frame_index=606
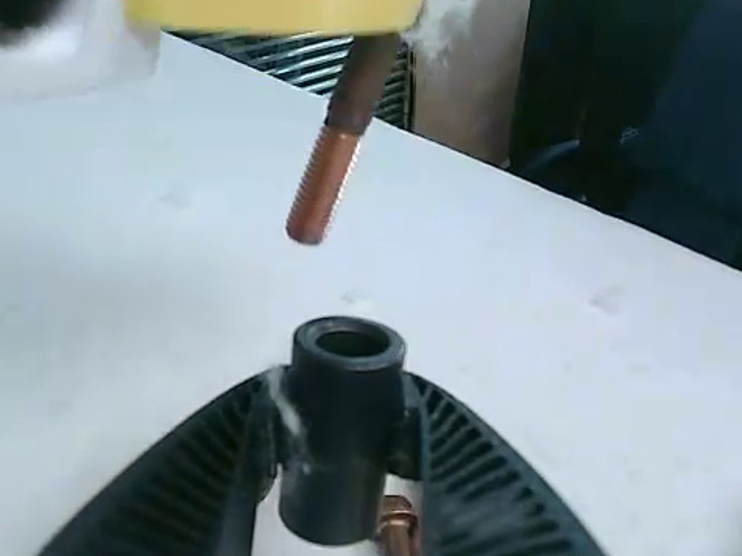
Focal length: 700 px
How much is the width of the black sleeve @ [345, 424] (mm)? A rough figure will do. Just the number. 21
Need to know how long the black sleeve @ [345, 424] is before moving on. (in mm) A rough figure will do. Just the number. 40
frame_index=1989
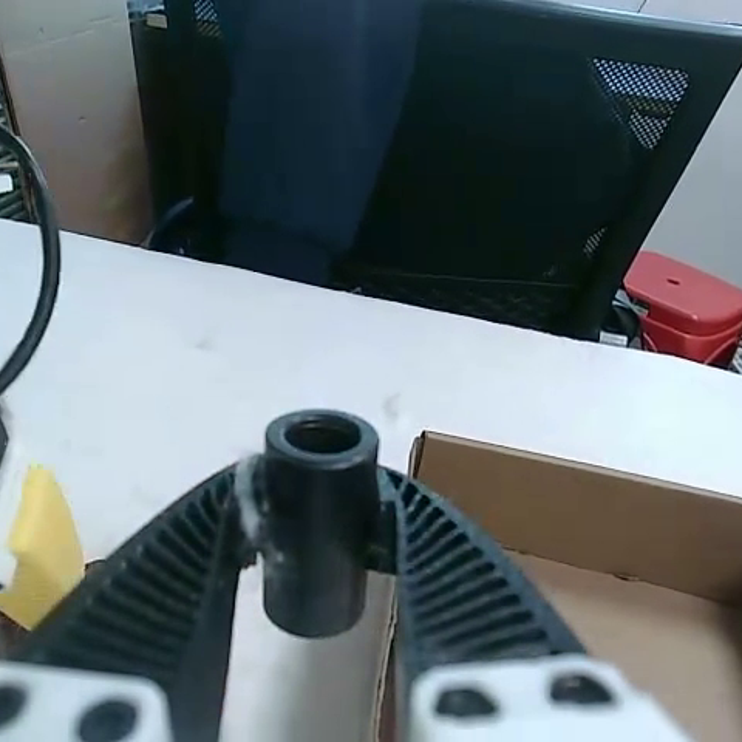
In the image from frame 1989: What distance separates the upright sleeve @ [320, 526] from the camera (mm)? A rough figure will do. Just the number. 113
